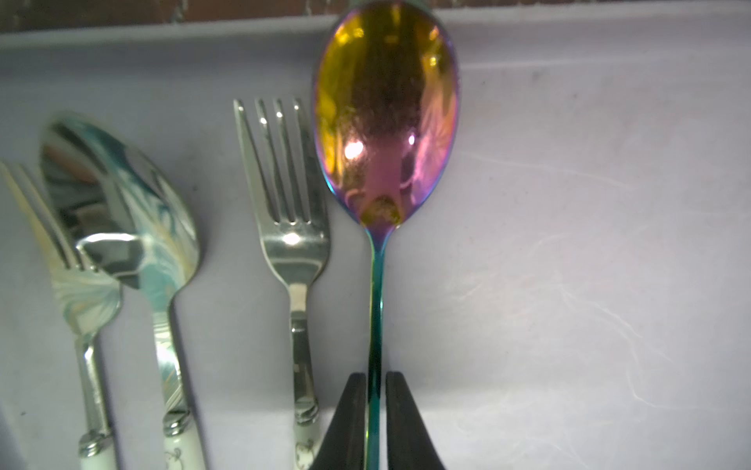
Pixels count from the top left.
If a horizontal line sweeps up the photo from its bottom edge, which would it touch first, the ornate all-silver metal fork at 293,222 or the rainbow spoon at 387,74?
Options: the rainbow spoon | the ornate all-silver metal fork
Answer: the ornate all-silver metal fork
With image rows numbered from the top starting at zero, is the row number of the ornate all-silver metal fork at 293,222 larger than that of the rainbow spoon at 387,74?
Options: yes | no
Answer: yes
